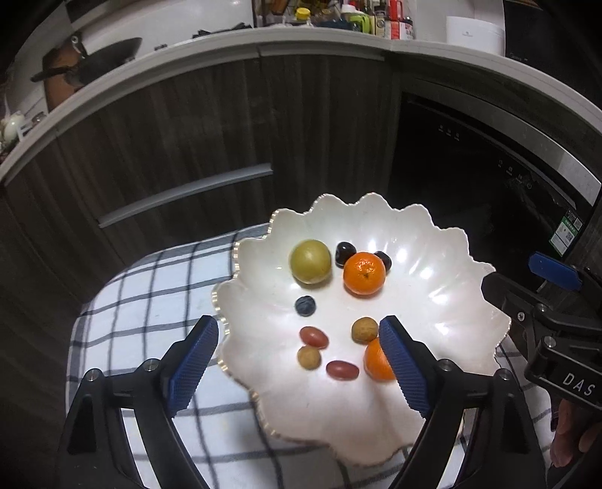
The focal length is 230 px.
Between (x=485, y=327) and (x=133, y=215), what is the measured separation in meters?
0.819

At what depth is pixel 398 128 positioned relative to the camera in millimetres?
591

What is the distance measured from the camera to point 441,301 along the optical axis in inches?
9.01

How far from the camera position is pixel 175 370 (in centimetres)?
6.7

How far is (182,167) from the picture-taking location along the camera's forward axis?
539 mm

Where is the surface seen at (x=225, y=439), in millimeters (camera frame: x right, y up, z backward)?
(-68, -172, -158)

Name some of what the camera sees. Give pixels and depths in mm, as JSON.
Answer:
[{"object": "scalloped white plate", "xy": [444, 301], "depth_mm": 226}, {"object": "small tan fruit", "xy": [364, 330], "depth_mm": 206}]

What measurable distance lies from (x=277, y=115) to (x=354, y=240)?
43.9 cm

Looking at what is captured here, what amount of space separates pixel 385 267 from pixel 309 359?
0.139 meters

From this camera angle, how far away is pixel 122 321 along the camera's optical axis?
23.9 centimetres

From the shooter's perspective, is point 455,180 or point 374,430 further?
point 455,180

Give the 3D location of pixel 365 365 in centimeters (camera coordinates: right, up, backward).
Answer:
(6.1, -9.7, -18.4)

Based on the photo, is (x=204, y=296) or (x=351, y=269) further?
(x=204, y=296)

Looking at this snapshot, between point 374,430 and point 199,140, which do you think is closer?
point 374,430

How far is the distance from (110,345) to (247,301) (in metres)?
0.212

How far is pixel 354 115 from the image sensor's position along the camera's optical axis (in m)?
0.579

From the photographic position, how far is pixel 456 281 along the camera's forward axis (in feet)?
0.724

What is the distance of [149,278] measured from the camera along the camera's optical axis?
0.289 m
